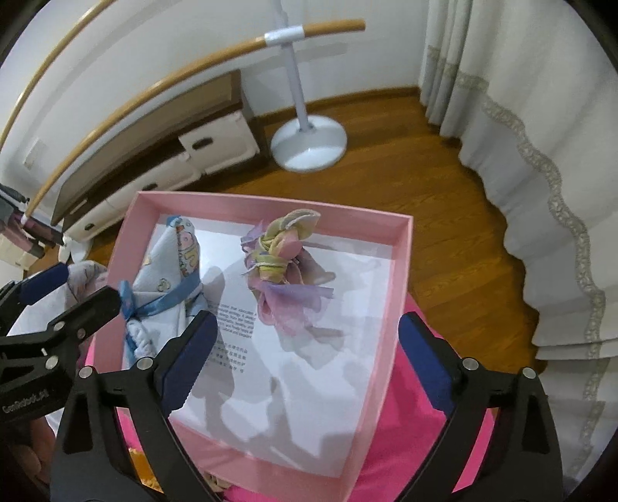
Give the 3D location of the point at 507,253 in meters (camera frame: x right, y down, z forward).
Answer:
(0.924, 0.020, 0.798)

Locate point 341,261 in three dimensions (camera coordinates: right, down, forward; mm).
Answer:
(31, 10, 204)

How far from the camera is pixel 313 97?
1151mm

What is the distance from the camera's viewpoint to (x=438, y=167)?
3.253 ft

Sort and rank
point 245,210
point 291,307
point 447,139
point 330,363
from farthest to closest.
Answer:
point 447,139 → point 245,210 → point 330,363 → point 291,307

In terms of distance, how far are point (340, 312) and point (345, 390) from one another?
67 millimetres

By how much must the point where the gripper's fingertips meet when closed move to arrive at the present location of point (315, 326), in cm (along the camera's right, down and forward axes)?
(0.8, 2.7, 6.1)

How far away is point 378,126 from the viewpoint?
1119mm

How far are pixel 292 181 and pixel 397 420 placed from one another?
1.040 meters

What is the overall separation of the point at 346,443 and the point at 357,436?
0.042ft

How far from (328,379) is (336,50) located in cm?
132.0

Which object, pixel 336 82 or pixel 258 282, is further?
pixel 336 82

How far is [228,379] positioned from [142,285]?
0.112 m

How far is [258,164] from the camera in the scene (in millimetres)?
1118

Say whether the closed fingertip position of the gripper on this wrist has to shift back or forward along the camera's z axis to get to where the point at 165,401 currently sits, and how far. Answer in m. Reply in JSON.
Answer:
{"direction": "back", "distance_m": 0.073}

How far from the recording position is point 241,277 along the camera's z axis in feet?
0.703

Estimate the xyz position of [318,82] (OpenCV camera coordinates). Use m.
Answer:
(0.069, -0.909, 1.063)

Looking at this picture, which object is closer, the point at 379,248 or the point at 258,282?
the point at 258,282

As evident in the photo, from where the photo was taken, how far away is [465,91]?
683 mm

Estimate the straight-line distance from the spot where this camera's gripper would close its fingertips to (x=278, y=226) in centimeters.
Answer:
6.6

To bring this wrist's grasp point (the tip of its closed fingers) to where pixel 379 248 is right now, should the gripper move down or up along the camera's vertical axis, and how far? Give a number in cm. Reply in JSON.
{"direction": "up", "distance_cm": 3.8}

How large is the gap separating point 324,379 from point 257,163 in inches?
43.29

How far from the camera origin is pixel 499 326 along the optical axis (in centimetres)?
71.5

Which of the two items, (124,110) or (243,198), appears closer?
(243,198)

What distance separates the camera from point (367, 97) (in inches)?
46.81

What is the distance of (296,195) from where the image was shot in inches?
41.18

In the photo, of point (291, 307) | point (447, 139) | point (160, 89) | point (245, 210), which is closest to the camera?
point (291, 307)
